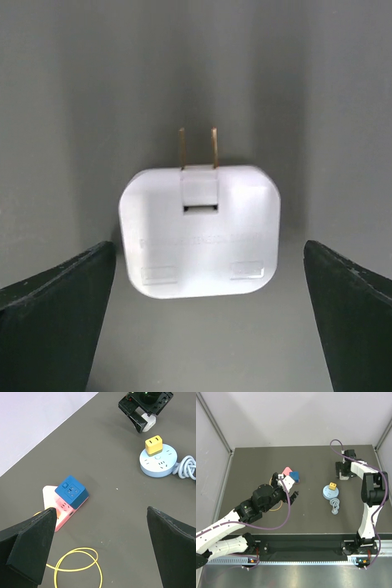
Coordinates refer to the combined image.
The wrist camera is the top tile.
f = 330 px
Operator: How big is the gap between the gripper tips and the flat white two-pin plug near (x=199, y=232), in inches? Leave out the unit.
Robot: 0.7
